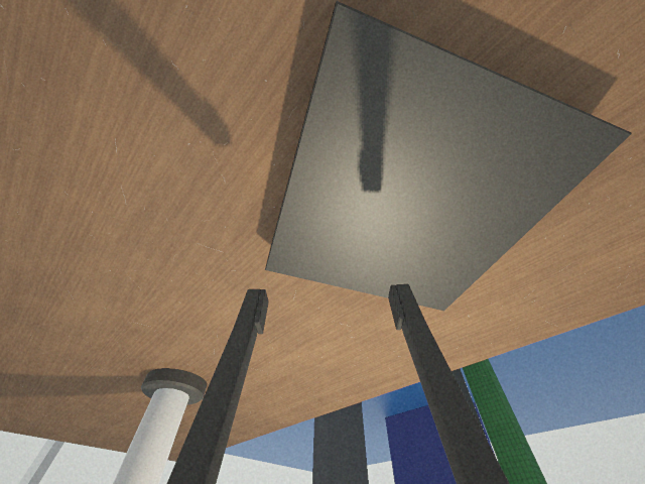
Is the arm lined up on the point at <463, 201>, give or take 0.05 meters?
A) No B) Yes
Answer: A
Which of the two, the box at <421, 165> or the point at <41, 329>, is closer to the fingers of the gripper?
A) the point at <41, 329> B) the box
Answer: B
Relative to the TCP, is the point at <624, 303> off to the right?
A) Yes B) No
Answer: A
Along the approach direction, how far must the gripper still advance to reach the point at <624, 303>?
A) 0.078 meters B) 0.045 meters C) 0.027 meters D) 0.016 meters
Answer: A
